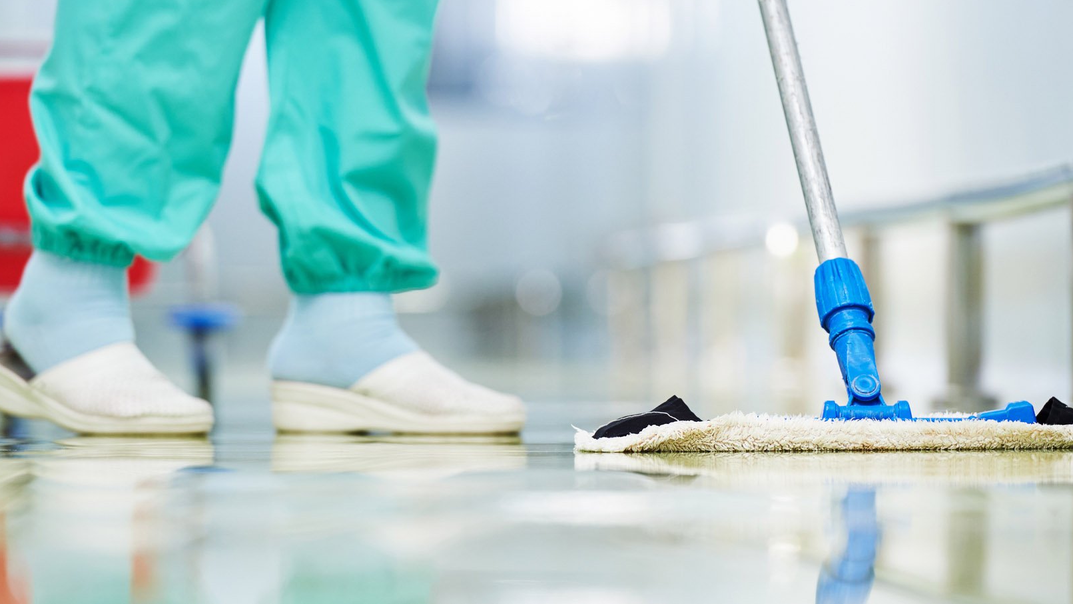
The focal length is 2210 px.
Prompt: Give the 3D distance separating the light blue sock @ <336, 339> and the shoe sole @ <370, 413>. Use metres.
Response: That's roughly 0.08 m.

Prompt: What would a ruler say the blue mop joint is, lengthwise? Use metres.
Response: Looks like 0.23 m.

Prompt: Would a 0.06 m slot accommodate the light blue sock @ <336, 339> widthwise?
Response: Nope.

